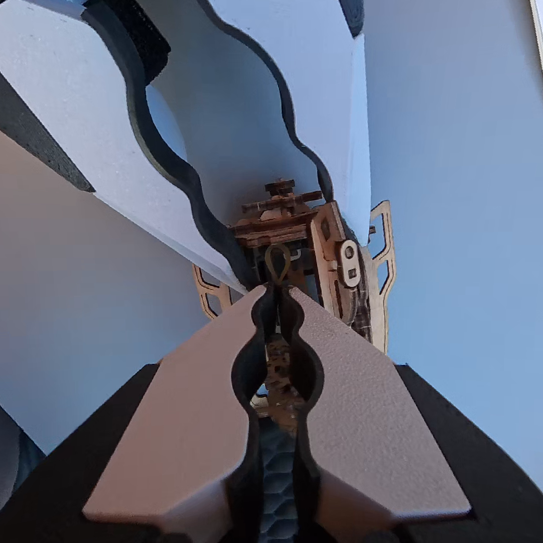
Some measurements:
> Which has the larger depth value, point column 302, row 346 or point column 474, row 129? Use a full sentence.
Of point column 302, row 346 and point column 474, row 129, the more distant from the viewpoint is point column 474, row 129.
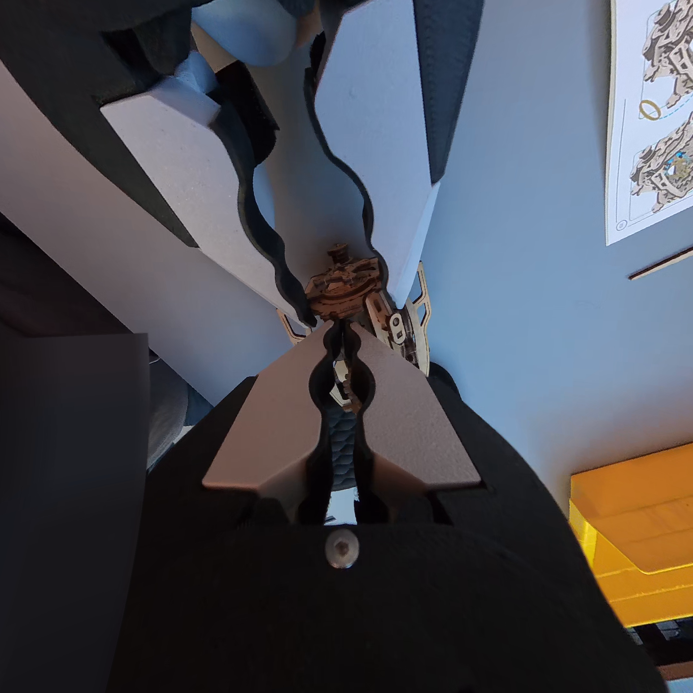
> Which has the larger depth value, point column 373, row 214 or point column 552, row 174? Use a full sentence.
Of point column 373, row 214 and point column 552, row 174, the more distant from the viewpoint is point column 552, row 174.
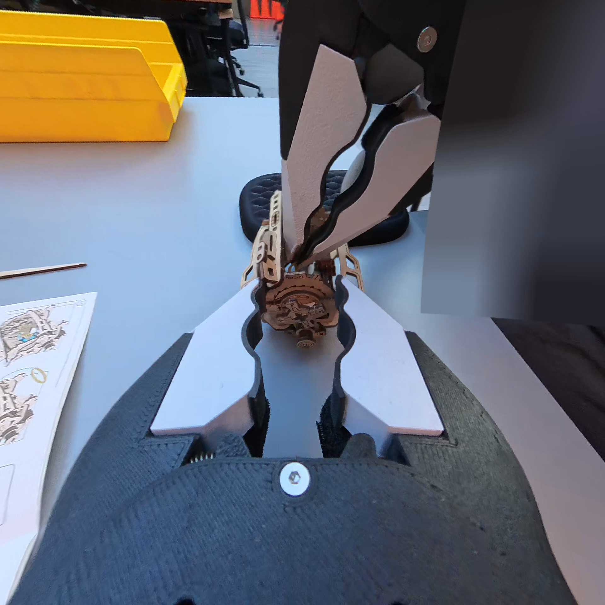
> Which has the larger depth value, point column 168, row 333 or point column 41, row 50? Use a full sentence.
Of point column 168, row 333 and point column 41, row 50, the more distant from the viewpoint is point column 41, row 50.
